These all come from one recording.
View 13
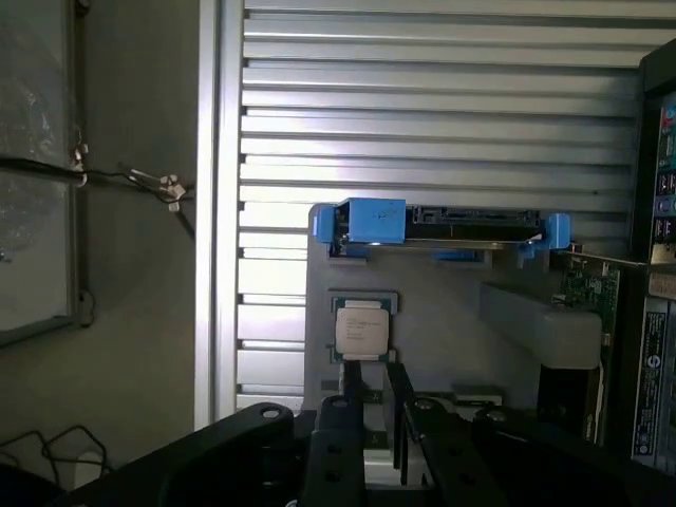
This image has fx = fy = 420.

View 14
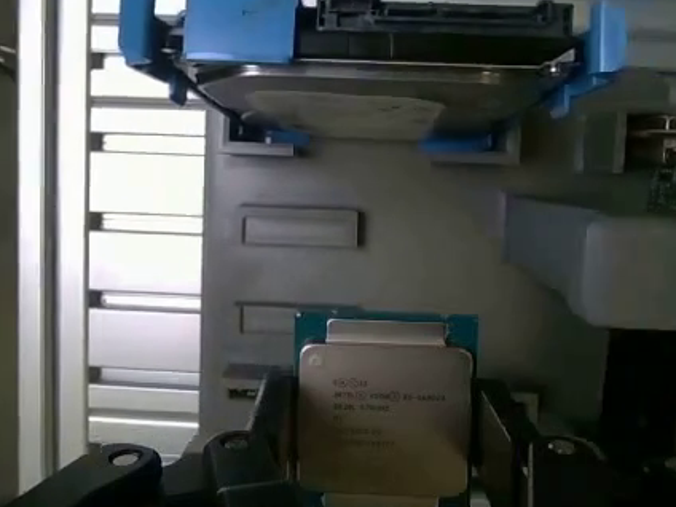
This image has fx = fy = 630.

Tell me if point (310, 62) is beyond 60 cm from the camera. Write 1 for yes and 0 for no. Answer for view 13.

0

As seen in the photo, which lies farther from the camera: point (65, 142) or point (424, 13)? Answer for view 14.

point (65, 142)

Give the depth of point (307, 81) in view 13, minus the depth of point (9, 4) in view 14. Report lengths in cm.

-73.8 cm

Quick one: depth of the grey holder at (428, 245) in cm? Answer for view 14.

about 30.0 cm

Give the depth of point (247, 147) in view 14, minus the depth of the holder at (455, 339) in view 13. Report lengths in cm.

-8.3 cm

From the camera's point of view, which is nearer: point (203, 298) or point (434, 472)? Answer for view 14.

point (434, 472)

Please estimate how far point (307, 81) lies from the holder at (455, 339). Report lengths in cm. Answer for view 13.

about 25.0 cm

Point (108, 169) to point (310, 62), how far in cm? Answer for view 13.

about 103.1 cm

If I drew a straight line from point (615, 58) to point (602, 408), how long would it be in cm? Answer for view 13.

about 28.0 cm

